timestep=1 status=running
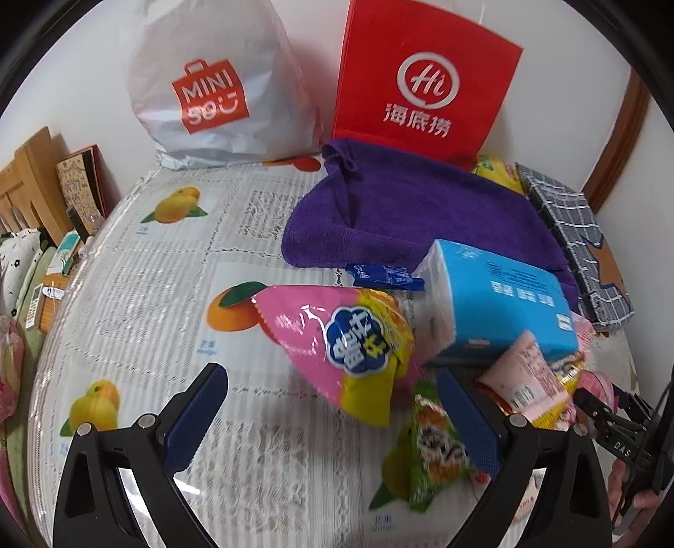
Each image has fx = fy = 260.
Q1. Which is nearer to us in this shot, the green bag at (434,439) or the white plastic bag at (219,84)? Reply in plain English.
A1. Out of the green bag at (434,439) and the white plastic bag at (219,84), closest to the camera is the green bag.

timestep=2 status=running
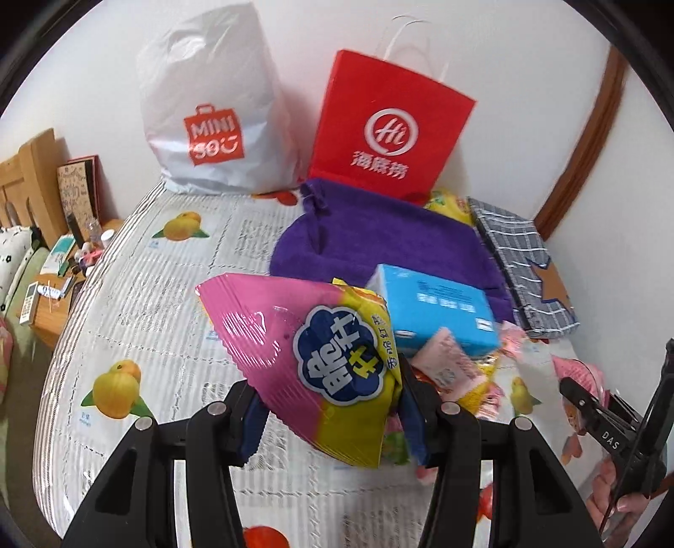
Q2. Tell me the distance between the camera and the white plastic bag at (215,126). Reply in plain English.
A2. In camera coordinates, the white plastic bag at (215,126) has a depth of 28.6 cm.

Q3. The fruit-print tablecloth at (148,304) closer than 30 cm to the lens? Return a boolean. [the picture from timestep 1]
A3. True

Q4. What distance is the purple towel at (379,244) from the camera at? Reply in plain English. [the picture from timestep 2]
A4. The depth of the purple towel at (379,244) is 39.3 cm.

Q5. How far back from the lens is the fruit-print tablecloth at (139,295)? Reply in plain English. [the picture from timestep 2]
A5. The distance between the lens and the fruit-print tablecloth at (139,295) is 23.7 cm.

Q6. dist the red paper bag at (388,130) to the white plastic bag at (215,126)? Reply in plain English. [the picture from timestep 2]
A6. The real-world distance between the red paper bag at (388,130) and the white plastic bag at (215,126) is approximately 26.5 cm.

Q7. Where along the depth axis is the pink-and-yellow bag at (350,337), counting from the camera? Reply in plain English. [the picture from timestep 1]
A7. The distance between the camera and the pink-and-yellow bag at (350,337) comes out to 13.1 cm.

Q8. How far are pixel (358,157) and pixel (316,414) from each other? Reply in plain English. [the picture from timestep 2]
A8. Measured point to point, pixel (358,157) and pixel (316,414) are 40.9 cm apart.

